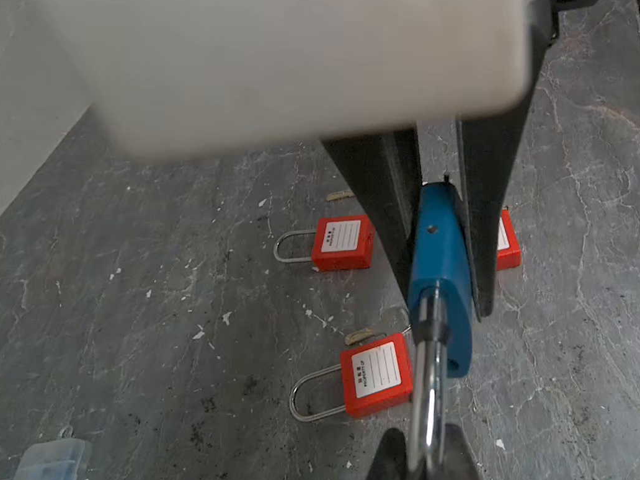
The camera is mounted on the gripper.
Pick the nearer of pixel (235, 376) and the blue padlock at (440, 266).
blue padlock at (440, 266)

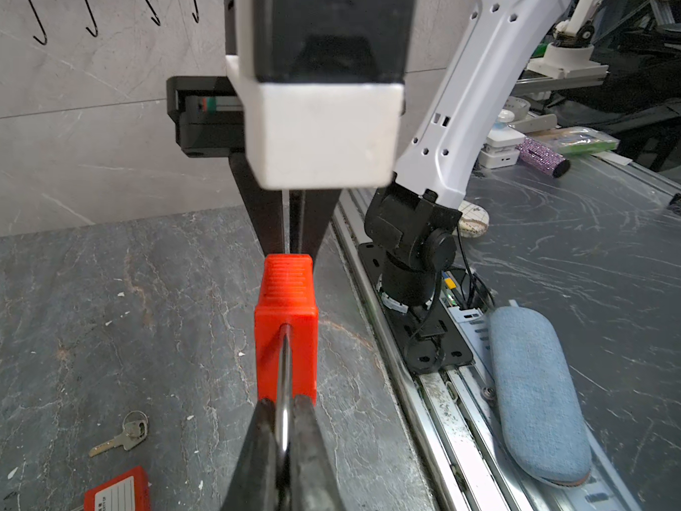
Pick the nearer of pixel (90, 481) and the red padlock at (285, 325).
red padlock at (285, 325)

